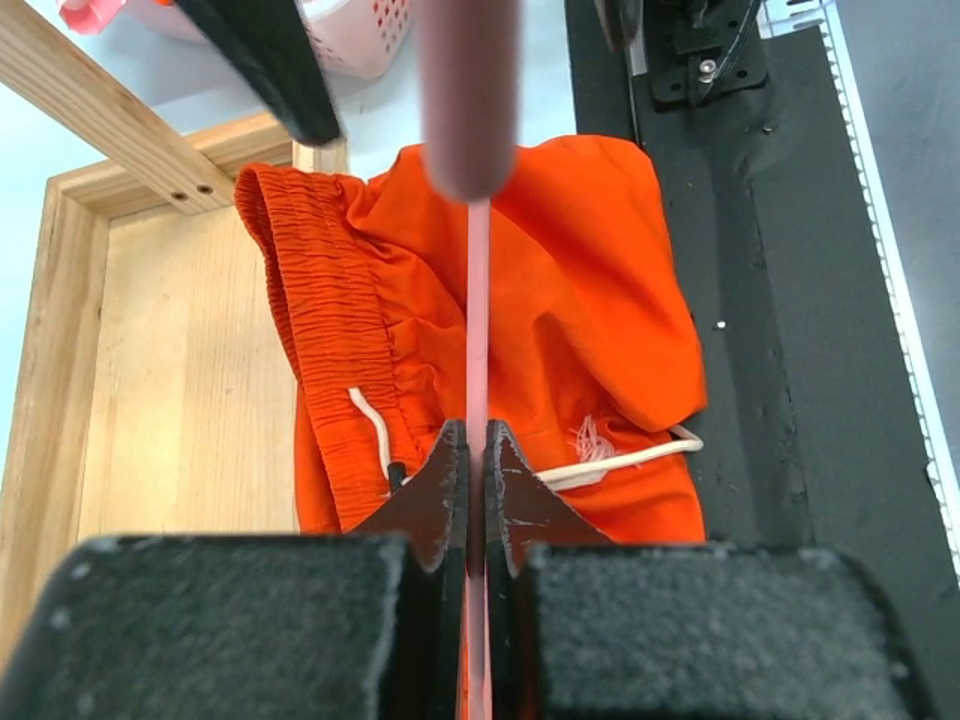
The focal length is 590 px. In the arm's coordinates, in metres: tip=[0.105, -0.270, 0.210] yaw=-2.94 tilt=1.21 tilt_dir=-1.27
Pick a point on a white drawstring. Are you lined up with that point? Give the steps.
White drawstring: at (585, 473)
Going straight down, the gripper lands at: (576, 501)
Gap right in the picture ≈ 0.012 m
Gap up in the picture ≈ 0.008 m
Picture right, in the arm's axes = (cos(yaw), sin(yaw)) = (cos(-2.94), sin(-2.94)) = (-0.980, -0.200)
Picture up, in the arm's axes = (-sin(yaw), cos(yaw)) = (0.200, -0.980)
Move = gap right · picture right + gap up · picture up = 0.012 · (-0.980, -0.200) + 0.008 · (0.200, -0.980) = (-0.010, -0.010) m
Goal = tip + move = (0.105, -0.270) + (-0.010, -0.010) = (0.095, -0.280) m
Distance to move = √((-0.010)² + (-0.010)²) = 0.014 m
Lined up (within 0.02 m)? 0.014 < 0.02, so yes
